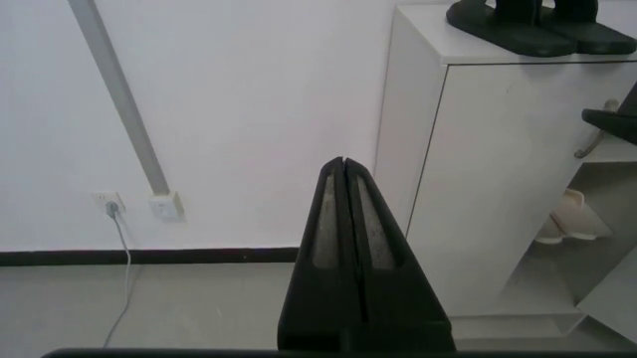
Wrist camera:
**whether pixel (x=85, y=137) is farther from the viewer than pixel (x=155, y=226)**
No

**Determine whether pixel (x=100, y=22) is positioned at a distance of less than 300 mm from the camera.**
No

**closer to camera: pixel (x=37, y=287) or pixel (x=174, y=171)?**
Pixel (x=174, y=171)

**How far is pixel (x=79, y=111) from me, looking through this camera? A rough figure will do.**
770 mm

